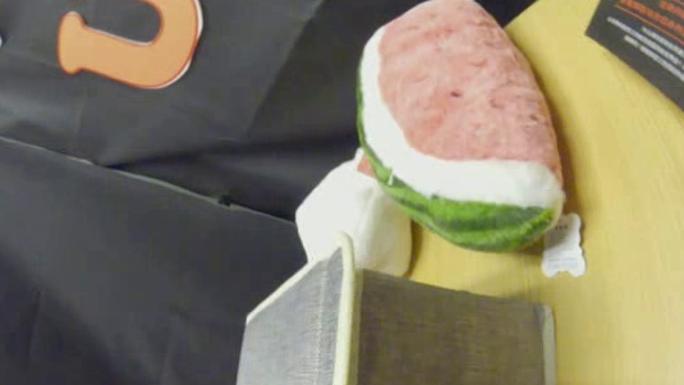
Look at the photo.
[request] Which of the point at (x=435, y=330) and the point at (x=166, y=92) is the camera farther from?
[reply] the point at (x=166, y=92)
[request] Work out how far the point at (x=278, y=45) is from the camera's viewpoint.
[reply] 0.612 meters
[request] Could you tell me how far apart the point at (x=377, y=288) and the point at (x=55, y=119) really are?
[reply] 0.997 meters
